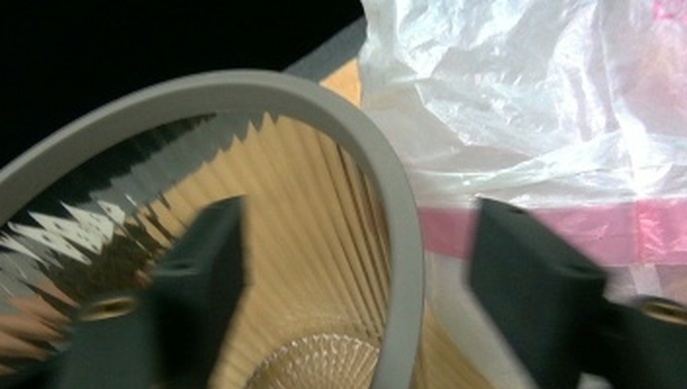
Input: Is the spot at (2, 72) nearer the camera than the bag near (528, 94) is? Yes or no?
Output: No.
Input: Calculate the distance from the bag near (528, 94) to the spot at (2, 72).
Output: That's roughly 108.0 centimetres.
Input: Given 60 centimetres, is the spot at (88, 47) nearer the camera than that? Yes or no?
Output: No.
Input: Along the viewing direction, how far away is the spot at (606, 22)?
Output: Roughly 18.3 centimetres.
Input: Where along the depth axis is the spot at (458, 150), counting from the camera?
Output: Around 16.1 centimetres.
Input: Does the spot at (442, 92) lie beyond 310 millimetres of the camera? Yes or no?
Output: No.
